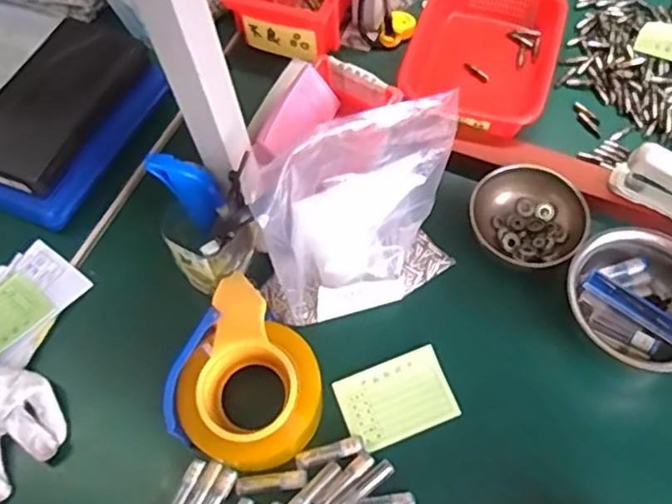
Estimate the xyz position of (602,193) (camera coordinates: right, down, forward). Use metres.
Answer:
(0.270, -0.060, 0.614)

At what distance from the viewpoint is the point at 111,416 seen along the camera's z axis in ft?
1.85

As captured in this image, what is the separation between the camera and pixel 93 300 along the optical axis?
0.61 meters

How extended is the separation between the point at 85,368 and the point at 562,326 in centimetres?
43.2

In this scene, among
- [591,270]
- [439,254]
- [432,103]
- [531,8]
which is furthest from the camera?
[531,8]

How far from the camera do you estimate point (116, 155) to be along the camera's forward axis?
25.91 inches

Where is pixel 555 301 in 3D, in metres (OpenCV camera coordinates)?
(0.204, 0.045, 0.569)

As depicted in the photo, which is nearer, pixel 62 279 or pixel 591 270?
pixel 591 270

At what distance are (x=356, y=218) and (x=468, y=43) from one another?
307 millimetres

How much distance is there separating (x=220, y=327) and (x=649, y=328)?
0.37 metres

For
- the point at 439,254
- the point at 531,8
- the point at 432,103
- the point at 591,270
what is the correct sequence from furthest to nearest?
the point at 531,8 → the point at 439,254 → the point at 591,270 → the point at 432,103

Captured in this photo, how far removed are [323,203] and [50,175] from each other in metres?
0.27

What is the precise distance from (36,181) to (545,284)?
48.0 cm

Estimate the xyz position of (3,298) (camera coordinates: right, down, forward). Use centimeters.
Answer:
(-30.2, 4.0, 59.5)

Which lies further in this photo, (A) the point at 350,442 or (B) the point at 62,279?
(B) the point at 62,279

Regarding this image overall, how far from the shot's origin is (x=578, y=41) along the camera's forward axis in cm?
71.2

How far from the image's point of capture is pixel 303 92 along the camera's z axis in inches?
24.65

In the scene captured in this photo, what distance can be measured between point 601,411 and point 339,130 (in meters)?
0.34

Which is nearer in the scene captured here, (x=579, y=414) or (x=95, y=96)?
(x=579, y=414)

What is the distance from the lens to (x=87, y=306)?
60.8 cm

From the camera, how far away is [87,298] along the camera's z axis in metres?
0.61

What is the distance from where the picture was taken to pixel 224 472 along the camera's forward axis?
0.52 m

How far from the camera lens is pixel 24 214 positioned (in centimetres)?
60.1
